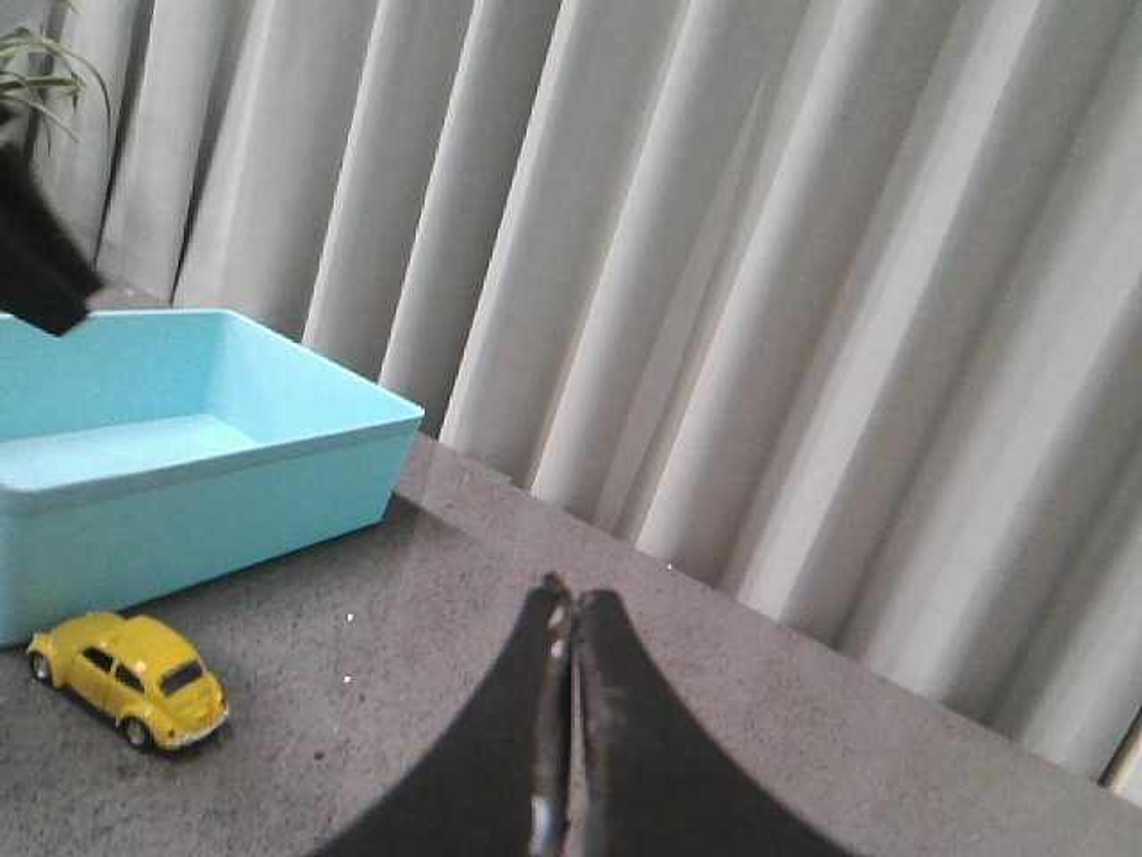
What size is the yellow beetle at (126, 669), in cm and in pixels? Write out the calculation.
Real size ≈ 10.0 cm
Endpoints: (63, 625), (213, 729)
Size in the image = √((213 - 63)² + (729 - 625)²) = 183 px
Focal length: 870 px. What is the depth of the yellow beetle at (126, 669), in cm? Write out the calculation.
Depth = focal length × real size / size in the image = 870 × 10.0 / 183 = 47.5 cm
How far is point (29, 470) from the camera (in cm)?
63.5
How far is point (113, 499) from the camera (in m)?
0.480
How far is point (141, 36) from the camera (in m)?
1.084
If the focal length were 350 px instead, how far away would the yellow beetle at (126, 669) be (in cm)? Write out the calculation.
Depth = focal length × real size / size in the image = 350 × 10.0 / 183 = 19.1 cm
